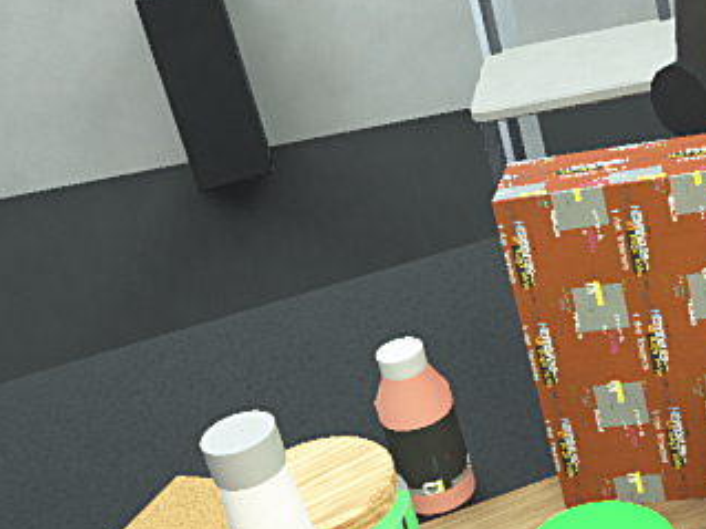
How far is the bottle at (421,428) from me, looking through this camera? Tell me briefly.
Around 787mm.

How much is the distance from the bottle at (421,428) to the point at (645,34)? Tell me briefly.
Looks like 1991mm.

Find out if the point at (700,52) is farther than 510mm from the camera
Yes.

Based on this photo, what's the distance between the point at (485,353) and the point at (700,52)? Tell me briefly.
They're about 294mm apart.

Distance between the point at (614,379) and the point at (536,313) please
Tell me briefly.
roughly 62mm

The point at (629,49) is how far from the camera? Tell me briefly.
That's 2525mm.

